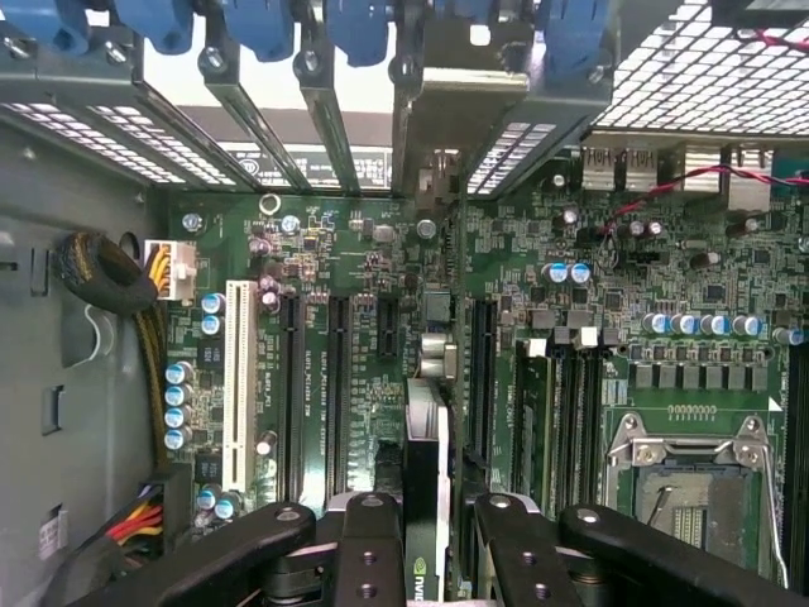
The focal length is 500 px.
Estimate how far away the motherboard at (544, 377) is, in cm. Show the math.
Physical size ≈ 27.1 cm
Edge pixels: (170, 367), (789, 384)
Apparent size = √((789 - 170)² + (384 - 367)²) = 619 px
Depth = focal length · physical size / apparent size = 500 · 27.1 / 619 = 21.9 cm
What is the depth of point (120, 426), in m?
0.191
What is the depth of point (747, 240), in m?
0.220
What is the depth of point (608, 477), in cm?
21.8
